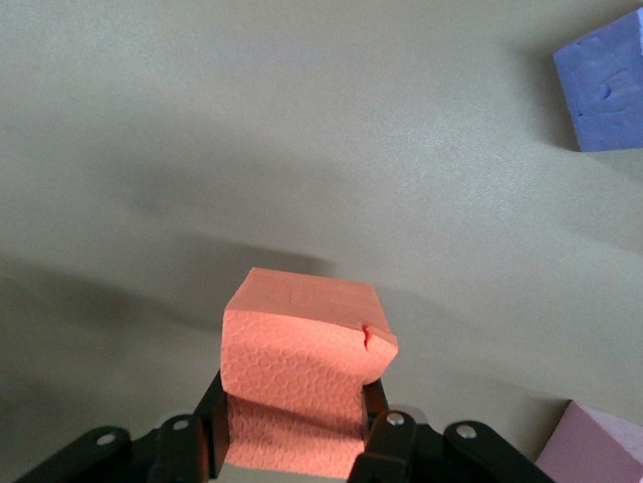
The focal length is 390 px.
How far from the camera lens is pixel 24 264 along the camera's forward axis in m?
0.25

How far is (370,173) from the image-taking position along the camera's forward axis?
0.23 meters

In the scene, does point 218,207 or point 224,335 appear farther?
point 218,207

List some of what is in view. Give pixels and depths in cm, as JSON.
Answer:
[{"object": "orange cube", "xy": [301, 357], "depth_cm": 13.1}]

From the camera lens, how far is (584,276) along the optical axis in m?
0.24

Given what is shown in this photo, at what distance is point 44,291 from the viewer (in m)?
0.25

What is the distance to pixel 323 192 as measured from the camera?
0.23 metres

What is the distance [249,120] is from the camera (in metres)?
0.23

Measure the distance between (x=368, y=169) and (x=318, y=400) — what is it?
13.9 centimetres

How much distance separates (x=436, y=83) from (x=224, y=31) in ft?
0.40

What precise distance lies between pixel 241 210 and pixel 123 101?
0.09 meters

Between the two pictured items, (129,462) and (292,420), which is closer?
(129,462)

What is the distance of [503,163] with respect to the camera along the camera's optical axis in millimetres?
227

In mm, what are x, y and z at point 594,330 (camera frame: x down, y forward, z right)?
(56, 246, 173)

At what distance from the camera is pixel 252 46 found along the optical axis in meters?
0.22

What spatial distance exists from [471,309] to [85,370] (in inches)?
10.16

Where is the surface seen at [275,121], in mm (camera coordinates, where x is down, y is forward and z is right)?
(-70, 225, -28)

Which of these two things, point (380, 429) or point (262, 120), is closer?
point (380, 429)
